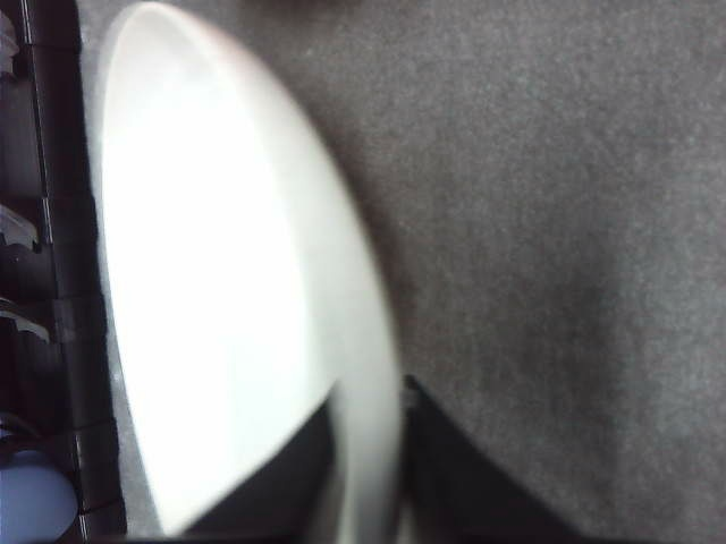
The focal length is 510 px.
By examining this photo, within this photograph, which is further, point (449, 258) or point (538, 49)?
point (449, 258)

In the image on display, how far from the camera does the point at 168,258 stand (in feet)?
0.700

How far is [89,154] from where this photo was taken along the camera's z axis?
0.883 ft

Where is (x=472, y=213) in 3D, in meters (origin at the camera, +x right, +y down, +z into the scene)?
(0.028, -0.017, 0.155)

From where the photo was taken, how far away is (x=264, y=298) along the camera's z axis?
165 mm

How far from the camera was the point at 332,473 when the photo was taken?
0.286ft

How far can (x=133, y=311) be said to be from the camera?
233mm

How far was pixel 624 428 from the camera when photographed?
139 mm

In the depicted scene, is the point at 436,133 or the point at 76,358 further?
the point at 76,358

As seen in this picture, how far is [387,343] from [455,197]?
5.5 centimetres

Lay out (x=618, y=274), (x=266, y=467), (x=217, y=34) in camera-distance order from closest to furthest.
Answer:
(x=266, y=467)
(x=618, y=274)
(x=217, y=34)

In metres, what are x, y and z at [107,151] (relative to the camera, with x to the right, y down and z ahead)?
(-0.107, -0.048, 0.206)

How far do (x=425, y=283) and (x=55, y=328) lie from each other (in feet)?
0.691

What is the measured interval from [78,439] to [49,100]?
0.177 metres

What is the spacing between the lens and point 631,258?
13.2cm

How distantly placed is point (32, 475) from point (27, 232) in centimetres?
12.1

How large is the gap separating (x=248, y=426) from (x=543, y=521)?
136 millimetres

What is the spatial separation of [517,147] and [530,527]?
10.3 centimetres

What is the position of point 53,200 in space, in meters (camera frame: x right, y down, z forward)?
(-0.162, -0.036, 0.260)

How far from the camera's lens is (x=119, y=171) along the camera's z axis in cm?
20.8

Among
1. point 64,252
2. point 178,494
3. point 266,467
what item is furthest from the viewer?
point 64,252

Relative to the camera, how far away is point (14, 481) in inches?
9.70

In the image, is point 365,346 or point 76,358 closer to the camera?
point 365,346
